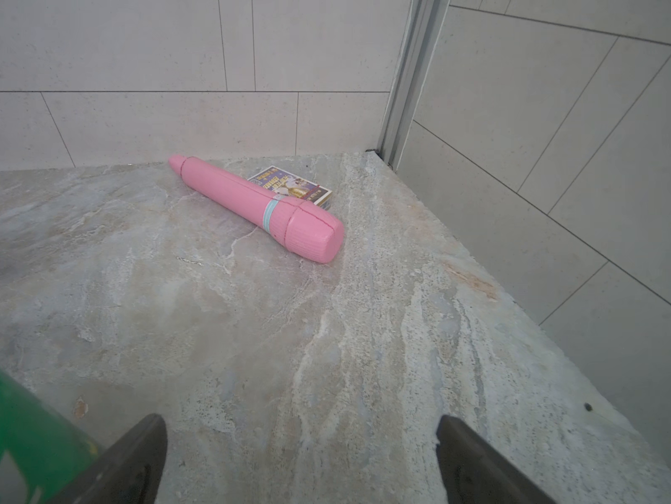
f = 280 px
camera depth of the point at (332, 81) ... 42.0 centimetres.
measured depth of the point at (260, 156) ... 43.7 centimetres.
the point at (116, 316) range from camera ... 19.2 centimetres.
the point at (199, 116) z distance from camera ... 37.1 centimetres.
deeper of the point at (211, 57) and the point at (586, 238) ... The point at (211, 57).
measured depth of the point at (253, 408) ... 16.5 centimetres.
